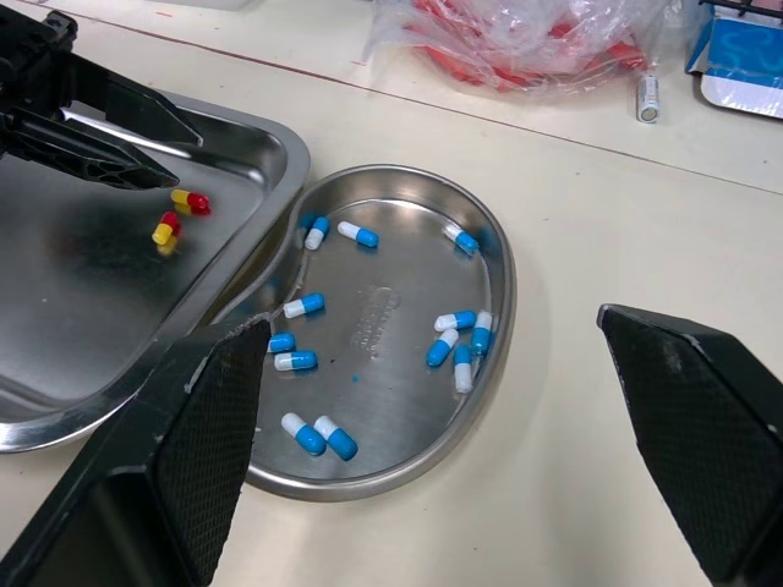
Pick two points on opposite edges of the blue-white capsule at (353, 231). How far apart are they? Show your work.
Real size ≈ 2.3 cm
Endpoints: (338, 224), (377, 242)
Apparent size = √((377 - 338)² + (242 - 224)²) = 43 px
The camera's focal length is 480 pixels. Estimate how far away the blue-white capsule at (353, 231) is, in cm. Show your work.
Depth = focal length · real size / apparent size = 480 · 2.3 / 43 = 25.7 cm
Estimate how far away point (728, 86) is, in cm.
34.1
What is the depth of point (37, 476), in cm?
17.2
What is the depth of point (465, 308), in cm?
22.9
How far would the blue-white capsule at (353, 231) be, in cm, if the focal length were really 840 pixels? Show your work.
Depth = focal length · real size / apparent size = 840 · 2.3 / 43 = 44.9 cm
